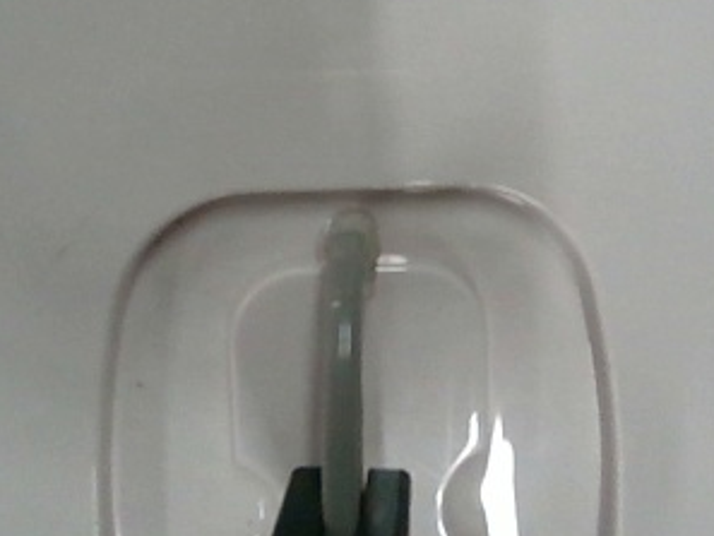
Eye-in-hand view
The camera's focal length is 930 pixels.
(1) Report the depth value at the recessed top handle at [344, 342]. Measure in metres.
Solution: 0.183 metres.
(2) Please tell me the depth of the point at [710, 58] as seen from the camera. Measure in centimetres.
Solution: I'd say 19.5 centimetres.
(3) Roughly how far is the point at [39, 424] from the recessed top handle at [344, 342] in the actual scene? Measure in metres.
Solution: Estimated: 0.074 metres.
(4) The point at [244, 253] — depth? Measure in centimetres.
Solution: Approximately 20.5 centimetres.
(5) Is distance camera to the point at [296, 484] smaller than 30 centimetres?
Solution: Yes.
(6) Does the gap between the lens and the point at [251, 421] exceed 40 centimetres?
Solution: No.
